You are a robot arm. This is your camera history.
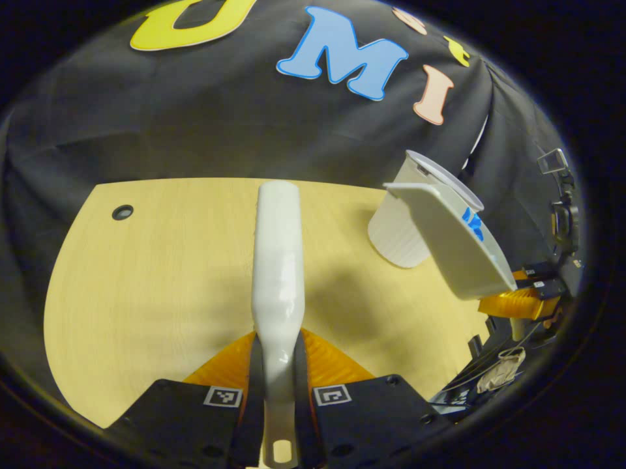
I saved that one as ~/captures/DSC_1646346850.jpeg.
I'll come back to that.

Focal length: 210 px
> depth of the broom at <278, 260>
about 12.3 cm
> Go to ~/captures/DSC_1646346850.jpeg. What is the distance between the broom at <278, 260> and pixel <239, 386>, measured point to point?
about 8.4 cm
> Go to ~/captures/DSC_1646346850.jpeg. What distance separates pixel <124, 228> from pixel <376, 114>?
about 78.4 cm
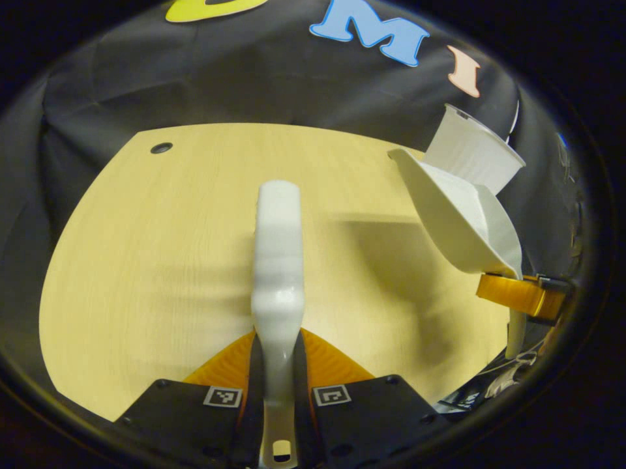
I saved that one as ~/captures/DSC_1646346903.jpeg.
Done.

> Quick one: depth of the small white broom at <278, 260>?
about 12.8 cm
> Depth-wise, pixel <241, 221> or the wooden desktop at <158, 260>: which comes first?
the wooden desktop at <158, 260>
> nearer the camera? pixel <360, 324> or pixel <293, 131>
pixel <360, 324>
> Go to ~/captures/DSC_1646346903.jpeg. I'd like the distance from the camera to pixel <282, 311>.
about 11.5 cm
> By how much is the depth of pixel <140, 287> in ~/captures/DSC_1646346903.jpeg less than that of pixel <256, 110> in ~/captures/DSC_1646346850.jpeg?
23.9 cm
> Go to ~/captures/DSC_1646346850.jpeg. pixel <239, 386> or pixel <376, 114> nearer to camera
pixel <239, 386>
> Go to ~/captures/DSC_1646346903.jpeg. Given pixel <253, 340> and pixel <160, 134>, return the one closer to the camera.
pixel <253, 340>
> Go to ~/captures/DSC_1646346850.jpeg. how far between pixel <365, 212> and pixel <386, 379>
about 62.2 cm
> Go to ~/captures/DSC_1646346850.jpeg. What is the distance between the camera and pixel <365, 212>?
about 65.8 cm
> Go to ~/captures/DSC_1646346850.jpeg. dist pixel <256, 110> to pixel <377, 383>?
about 57.2 cm
